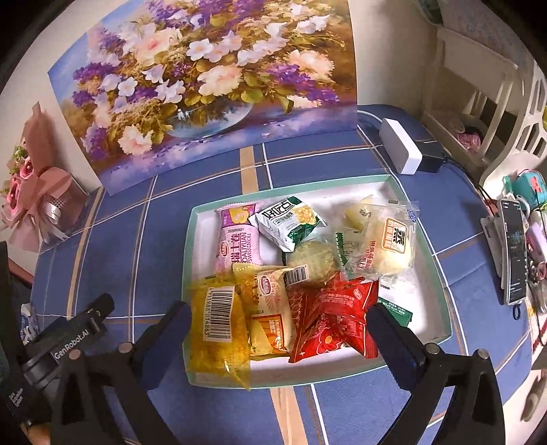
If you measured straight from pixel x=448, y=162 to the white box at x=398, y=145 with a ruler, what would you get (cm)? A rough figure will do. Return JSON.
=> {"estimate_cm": 12}
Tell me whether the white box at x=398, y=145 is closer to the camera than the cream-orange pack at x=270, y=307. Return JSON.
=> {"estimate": false}
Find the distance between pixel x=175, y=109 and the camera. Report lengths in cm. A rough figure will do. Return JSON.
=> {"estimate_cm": 29}
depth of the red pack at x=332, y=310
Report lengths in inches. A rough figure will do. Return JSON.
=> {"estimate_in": 6}
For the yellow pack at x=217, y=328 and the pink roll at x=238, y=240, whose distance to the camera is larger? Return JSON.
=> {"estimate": "pink roll"}
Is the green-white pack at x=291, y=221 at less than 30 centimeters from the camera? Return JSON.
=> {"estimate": true}
